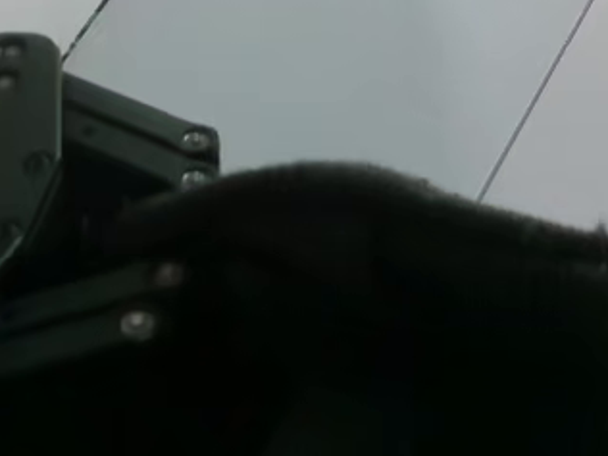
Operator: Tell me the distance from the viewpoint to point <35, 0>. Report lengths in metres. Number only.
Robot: 0.883
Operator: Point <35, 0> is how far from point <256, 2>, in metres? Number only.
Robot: 0.169
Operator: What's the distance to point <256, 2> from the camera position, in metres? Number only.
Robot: 0.889
